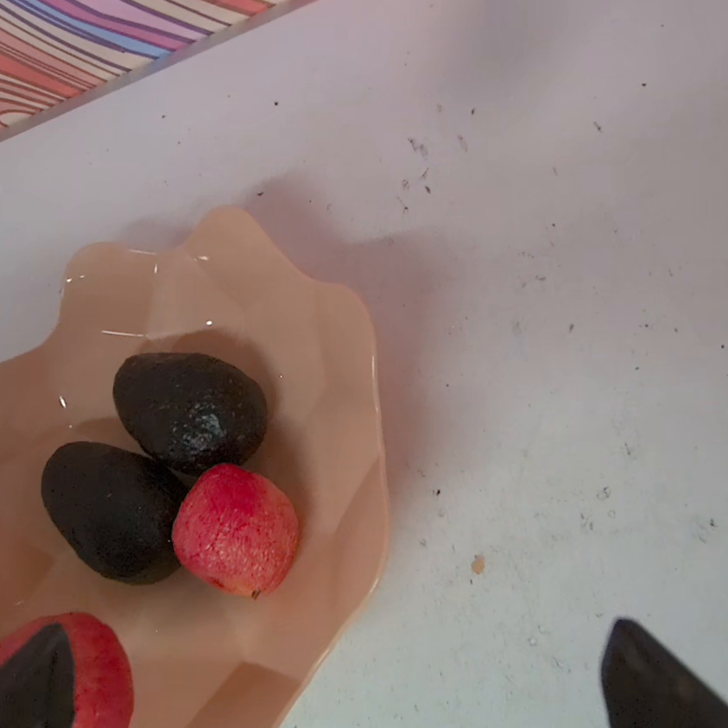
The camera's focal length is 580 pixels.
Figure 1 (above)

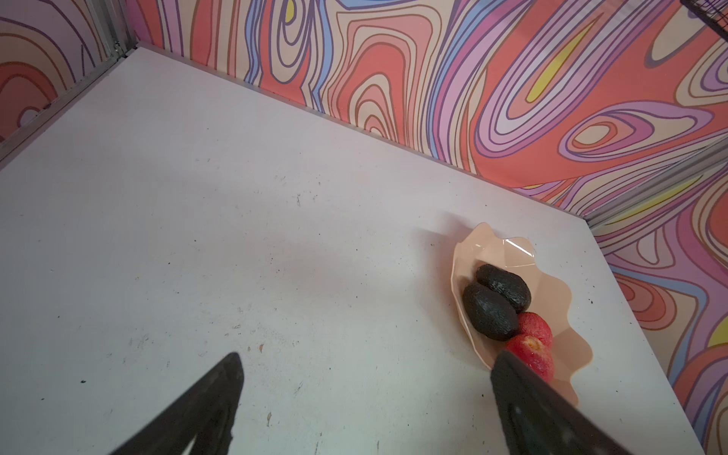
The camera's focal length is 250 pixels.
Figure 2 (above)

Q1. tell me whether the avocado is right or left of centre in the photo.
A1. right

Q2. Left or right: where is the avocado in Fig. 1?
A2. left

